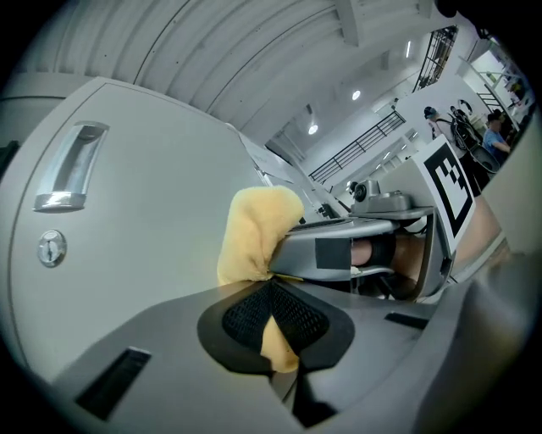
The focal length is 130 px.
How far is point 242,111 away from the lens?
122.7cm

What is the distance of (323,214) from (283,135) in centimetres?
535.8

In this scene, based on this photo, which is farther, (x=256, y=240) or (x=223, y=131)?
(x=223, y=131)

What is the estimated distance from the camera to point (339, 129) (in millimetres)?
5334

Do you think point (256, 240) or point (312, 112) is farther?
point (312, 112)

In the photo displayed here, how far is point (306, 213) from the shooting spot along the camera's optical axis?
15.37 inches

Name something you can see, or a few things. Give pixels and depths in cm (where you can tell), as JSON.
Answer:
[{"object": "door", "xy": [144, 212]}, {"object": "cloth", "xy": [254, 233], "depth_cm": 7.5}]

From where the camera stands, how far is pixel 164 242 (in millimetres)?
79

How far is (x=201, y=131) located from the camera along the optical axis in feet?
0.645

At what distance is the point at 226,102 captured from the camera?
1.050m

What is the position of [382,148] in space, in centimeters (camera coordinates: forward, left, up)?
(481.0, -563.7, 335.4)

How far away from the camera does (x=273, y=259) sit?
86 millimetres

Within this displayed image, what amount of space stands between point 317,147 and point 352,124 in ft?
7.309

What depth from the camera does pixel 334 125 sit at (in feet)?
17.574

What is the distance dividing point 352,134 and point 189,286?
25.394 ft

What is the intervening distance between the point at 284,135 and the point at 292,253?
5.786 m

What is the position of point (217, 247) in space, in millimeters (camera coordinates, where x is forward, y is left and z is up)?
(112, 49, -30)

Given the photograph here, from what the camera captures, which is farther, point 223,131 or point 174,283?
point 223,131
